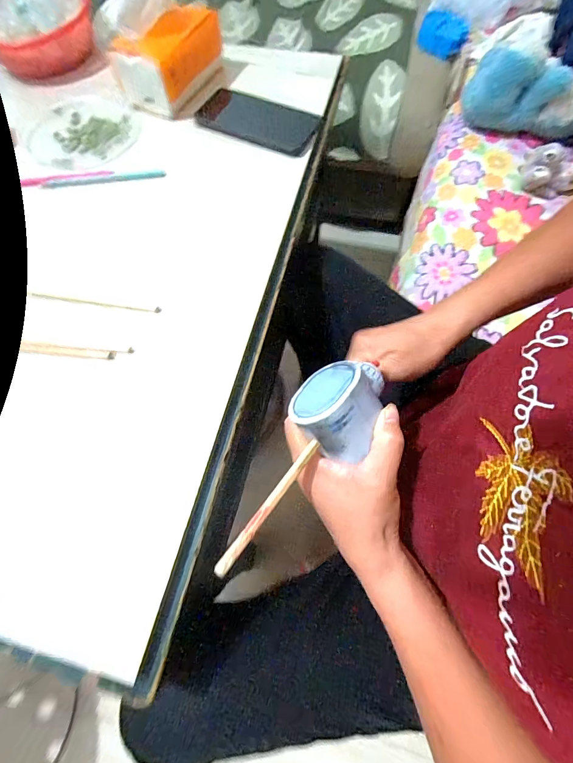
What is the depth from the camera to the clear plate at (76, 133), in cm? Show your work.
Edge pixels: (34, 159), (130, 111)
Real size across the line of sight ≈ 15.0 cm
Size in the image = √((130 − 34)² + (159 − 111)²) = 107 px
Focal length ≈ 340 px
Distance = focal length × real size ÷ size in the image = 340 × 15.0 ÷ 107 = 47.7 cm
